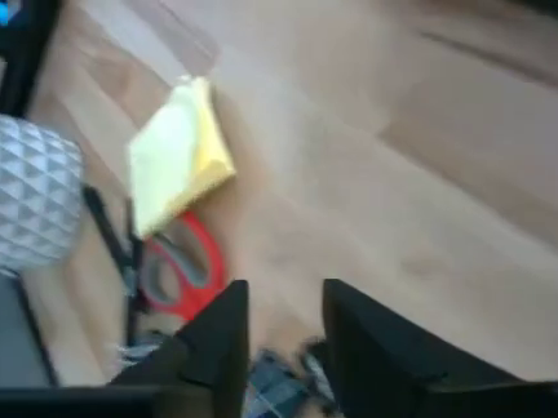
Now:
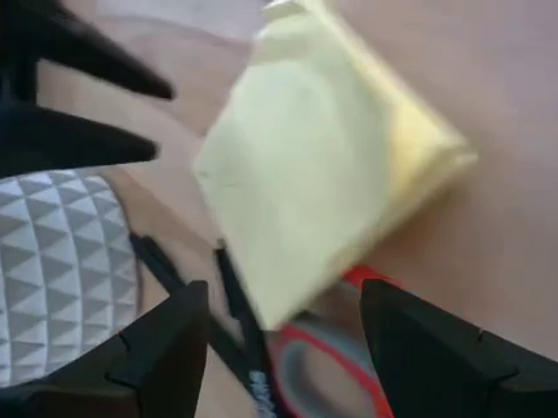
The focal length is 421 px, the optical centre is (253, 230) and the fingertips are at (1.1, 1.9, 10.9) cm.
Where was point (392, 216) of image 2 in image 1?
[196, 186]
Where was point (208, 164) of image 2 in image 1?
[136, 150]
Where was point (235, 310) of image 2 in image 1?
[130, 235]
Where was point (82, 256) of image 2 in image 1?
[49, 190]
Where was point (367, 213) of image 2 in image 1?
[186, 183]
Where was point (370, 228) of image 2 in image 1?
[186, 189]
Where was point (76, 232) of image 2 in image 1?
[50, 174]
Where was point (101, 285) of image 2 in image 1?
[55, 212]
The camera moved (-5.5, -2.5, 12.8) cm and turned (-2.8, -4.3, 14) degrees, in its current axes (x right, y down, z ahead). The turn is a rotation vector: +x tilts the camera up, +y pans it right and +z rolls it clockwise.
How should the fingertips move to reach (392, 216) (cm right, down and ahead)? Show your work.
Match in image 1: (196, 186)
Lens distortion: small
Corrected for the turn = (196, 186) rotated by (2.8, 4.3, -14) degrees = (216, 177)
Disparity in x = 216 - 392 = -176 px
Pixels from centre = 216 - 253 = -37 px
Depth = (focal length × move right - pixels from centre × move ahead) / disparity = (421 × (-5.5) - (-37) × 12.8) / (-176) = (-2315.5 - (-473.6)) / (-176) = -1841.9 / (-176) = 10.5 cm
Right of the camera = (x - centre x) × depth / focal length = (392 - 253) × 10.5 / 421 = 3.5 cm
Down from the camera = (y - centre y) × depth / focal length = (216 - 230) × 10.5 / 421 = -0.3 cm
Offset = (right, down, depth) - fingertips = (3.5, -0.3, 10.5) - (1.1, 1.9, 10.9) = (2.4, -2.2, -0.4) cm
Between the fingers? no
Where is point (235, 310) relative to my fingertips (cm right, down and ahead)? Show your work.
Match in image 1: (130, 235)
Lens distortion: small
Corrected for the turn = (130, 235) rotated by (2.8, 4.3, -14) degrees = (166, 240)
Disparity in y = 240 - 310 = -70 px
Pixels from centre = 240 - 230 = 10 px
Depth = (focal length × move down - pixels from centre × move ahead) / disparity = (421 × (-2.5) - 10 × 12.8) / (-70) = (-1052.5 - 128) / (-70) = -1180.5 / (-70) = 16.9 cm
Right of the camera = (x - centre x) × depth / focal length = (235 - 253) × 16.9 / 421 = -0.7 cm
Down from the camera = (y - centre y) × depth / focal length = (310 - 230) × 16.9 / 421 = 3.2 cm
Offset = (right, down, depth) - fingertips = (-0.7, 3.2, 16.9) - (1.1, 1.9, 10.9) = (-1.8, 1.3, 6.0) cm
Between the fingers? no
